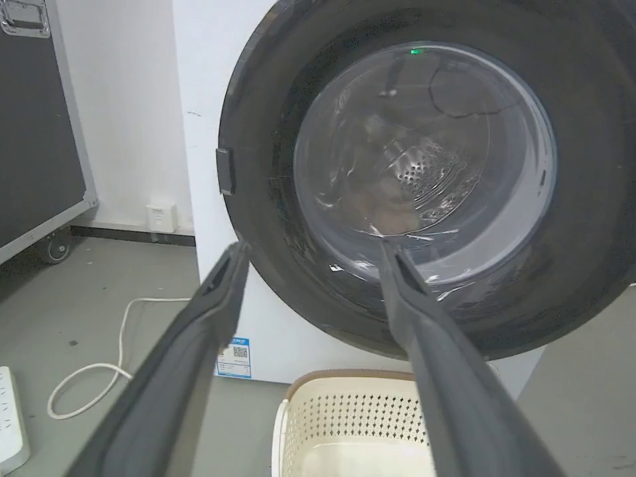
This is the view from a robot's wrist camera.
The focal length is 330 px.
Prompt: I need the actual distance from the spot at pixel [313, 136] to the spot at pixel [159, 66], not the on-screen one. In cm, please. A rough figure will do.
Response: 75 cm

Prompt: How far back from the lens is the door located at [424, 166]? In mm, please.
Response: 470 mm

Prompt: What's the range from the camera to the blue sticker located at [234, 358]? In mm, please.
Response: 632 mm

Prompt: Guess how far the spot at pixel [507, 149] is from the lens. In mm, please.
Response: 426 mm

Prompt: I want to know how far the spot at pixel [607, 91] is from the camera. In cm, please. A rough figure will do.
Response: 32 cm

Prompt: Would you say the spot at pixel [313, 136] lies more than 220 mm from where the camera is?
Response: Yes

